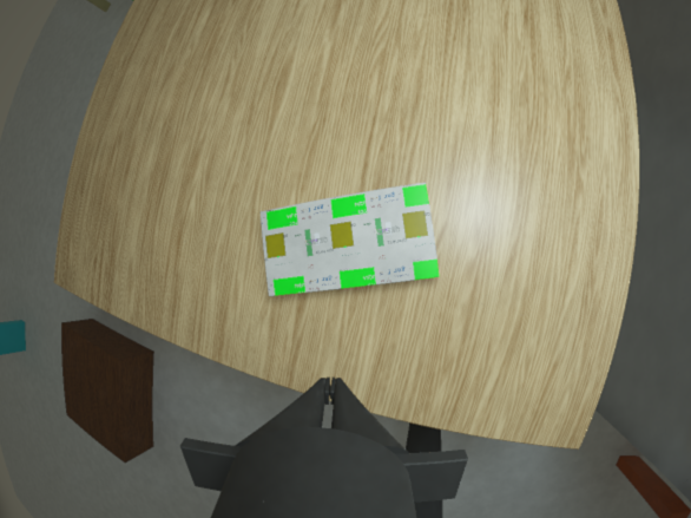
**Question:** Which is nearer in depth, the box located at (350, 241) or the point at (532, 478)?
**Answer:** The box located at (350, 241)

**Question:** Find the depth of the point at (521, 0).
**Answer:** 352 mm

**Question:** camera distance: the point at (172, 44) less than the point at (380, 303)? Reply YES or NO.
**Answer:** NO

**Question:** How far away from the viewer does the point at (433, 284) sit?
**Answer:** 380 mm

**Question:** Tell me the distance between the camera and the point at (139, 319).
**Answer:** 488 mm

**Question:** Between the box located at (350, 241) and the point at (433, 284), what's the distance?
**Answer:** 108 mm

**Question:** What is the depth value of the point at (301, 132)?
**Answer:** 425 mm

